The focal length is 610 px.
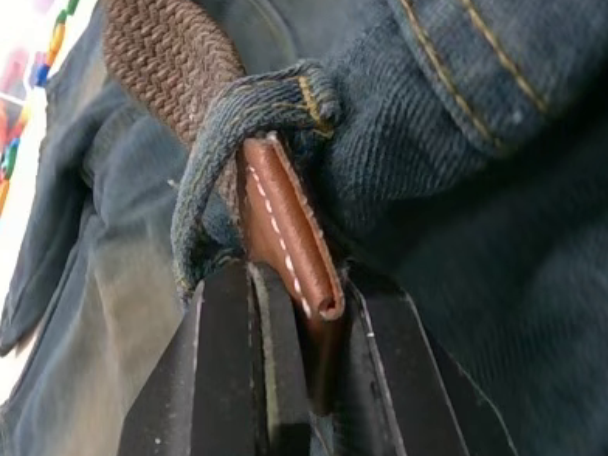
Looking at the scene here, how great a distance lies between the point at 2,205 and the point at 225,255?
669mm

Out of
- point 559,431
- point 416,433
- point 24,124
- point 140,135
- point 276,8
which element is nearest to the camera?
point 416,433

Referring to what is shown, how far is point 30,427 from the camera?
32.4 centimetres

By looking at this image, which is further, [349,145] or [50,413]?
[50,413]

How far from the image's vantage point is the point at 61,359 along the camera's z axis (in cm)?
31.0

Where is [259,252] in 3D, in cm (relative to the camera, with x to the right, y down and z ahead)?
(-0.7, 0.4, 9.0)

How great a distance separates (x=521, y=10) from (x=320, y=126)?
3.1cm

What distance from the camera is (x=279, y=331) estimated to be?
7.1 centimetres

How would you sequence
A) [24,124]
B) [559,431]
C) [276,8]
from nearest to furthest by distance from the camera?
[559,431] < [276,8] < [24,124]

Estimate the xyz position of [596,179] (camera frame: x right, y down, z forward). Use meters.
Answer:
(0.040, -0.007, 0.086)

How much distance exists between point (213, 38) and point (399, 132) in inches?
2.81

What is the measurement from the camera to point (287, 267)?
0.264 feet

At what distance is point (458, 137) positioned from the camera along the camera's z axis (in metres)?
0.084

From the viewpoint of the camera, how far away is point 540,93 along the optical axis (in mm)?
76

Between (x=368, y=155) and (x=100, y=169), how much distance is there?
0.236 meters

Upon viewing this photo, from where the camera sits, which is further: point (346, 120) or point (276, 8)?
point (276, 8)

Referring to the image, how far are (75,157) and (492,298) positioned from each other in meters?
0.276

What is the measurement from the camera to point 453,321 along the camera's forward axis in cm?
9.7

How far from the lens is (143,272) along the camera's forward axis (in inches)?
8.99

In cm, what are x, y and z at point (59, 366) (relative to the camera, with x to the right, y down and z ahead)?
(-12.7, 7.2, 30.8)

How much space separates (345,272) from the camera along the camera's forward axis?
81 mm

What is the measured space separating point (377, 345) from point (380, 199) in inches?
1.14

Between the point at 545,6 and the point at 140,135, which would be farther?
the point at 140,135
